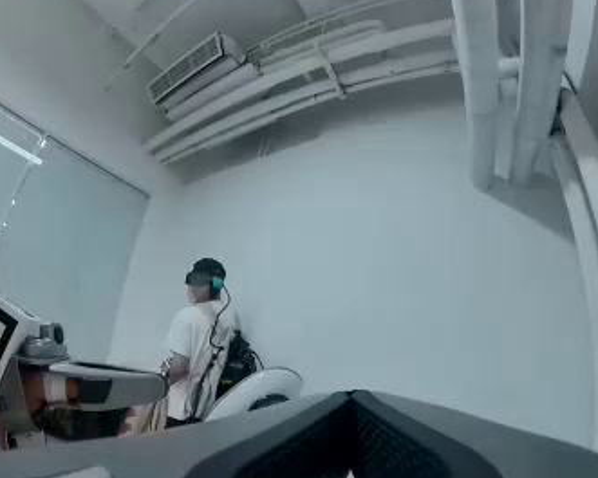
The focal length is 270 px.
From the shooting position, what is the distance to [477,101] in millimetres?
781

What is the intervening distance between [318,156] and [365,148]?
36.6 cm

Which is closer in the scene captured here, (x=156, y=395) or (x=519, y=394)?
(x=156, y=395)

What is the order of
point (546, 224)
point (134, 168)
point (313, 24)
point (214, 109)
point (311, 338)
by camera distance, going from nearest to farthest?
1. point (546, 224)
2. point (311, 338)
3. point (313, 24)
4. point (214, 109)
5. point (134, 168)

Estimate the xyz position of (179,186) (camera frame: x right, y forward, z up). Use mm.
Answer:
(-1309, 2967, 573)

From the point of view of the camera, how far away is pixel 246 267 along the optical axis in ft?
6.269

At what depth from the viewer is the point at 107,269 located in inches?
88.13

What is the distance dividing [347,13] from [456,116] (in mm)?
985

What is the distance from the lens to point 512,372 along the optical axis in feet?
2.719

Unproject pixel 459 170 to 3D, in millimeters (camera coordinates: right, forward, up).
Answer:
(866, 1314, 397)

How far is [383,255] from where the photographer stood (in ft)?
4.530

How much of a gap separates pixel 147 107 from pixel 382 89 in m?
2.241

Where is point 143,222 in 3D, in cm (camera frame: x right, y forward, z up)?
(-151.9, 259.7, 16.9)

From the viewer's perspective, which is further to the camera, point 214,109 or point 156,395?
point 214,109

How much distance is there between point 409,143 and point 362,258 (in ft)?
2.626

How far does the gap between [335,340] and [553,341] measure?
1.041 meters

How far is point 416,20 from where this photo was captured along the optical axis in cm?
142.0

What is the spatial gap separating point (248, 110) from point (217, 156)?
899mm

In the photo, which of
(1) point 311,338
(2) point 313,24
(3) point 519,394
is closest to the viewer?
(3) point 519,394

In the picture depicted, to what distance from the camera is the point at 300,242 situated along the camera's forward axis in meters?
1.728

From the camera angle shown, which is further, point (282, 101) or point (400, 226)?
point (282, 101)

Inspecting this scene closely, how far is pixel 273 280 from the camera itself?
1734mm

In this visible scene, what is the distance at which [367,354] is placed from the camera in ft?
4.022
